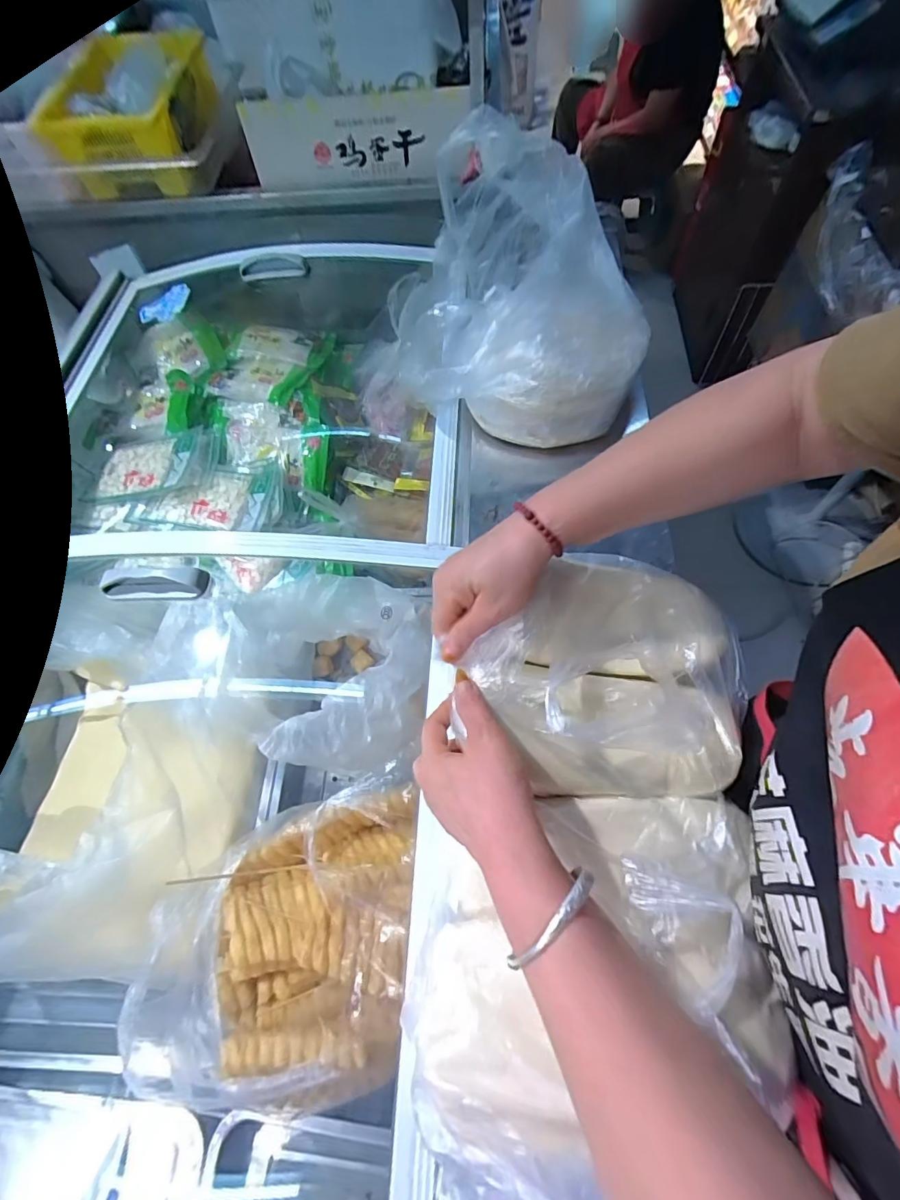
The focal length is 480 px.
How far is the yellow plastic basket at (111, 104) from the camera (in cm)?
79.2
